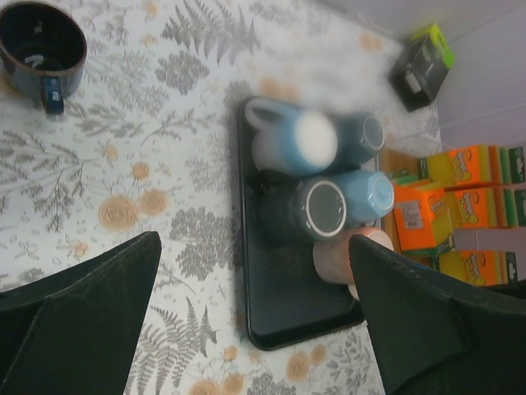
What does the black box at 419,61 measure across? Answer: approx. 10.9 cm
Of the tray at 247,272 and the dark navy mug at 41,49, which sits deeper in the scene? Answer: the tray
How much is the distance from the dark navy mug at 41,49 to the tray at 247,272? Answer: approx. 32.4 cm
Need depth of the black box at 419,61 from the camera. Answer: approx. 65.3 cm
